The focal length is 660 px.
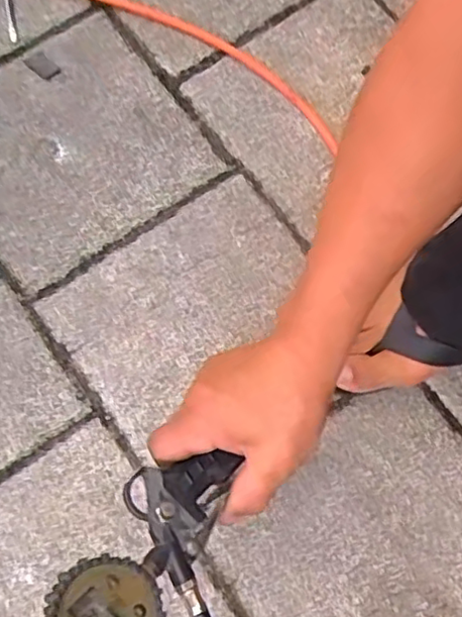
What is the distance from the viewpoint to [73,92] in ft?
2.31

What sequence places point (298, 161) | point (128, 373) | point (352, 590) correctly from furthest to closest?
point (298, 161)
point (128, 373)
point (352, 590)

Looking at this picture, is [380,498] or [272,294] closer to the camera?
[380,498]

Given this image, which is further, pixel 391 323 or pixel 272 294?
pixel 272 294

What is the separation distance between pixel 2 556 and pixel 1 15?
557 mm

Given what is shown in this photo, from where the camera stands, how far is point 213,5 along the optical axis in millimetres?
749

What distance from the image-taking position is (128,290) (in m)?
0.63

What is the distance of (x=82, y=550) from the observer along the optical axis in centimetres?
55.4

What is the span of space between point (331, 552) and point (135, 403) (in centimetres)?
21.8

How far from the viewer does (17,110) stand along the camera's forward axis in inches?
27.20

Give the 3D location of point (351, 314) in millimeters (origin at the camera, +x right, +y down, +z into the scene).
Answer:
(75, 4, 407)

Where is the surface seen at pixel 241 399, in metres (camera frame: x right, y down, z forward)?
(0.007, 0.060, 0.428)

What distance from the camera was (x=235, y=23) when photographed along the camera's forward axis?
736 millimetres

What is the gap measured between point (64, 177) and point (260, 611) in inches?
17.70

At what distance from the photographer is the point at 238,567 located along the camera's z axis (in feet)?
1.80

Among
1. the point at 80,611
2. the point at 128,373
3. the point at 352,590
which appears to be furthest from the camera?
the point at 128,373

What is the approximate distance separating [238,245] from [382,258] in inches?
10.66

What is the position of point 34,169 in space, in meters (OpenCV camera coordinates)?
(-0.196, -0.138, 0.672)

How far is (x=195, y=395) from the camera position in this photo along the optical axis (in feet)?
1.46

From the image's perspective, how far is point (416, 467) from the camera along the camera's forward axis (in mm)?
580

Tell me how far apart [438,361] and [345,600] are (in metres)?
0.22

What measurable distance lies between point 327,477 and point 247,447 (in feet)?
0.57

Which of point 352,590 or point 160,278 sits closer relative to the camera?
point 352,590
